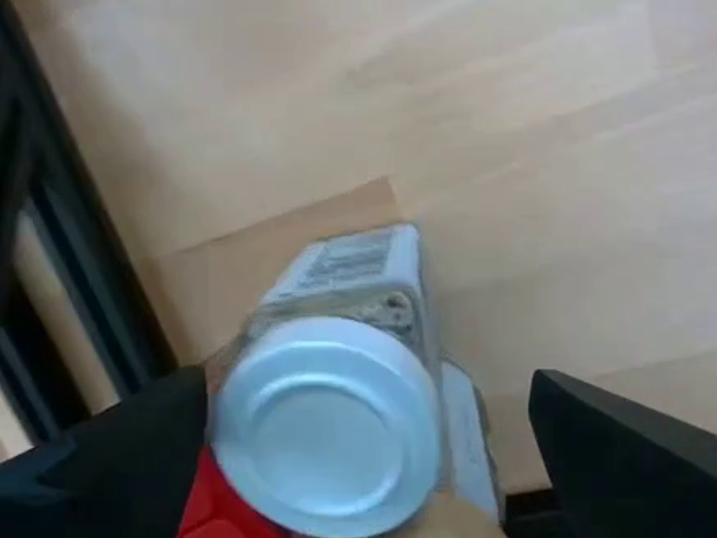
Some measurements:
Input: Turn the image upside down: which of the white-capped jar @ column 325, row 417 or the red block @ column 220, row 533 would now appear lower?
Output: the white-capped jar
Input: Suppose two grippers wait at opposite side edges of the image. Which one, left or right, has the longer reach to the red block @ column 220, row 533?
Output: right
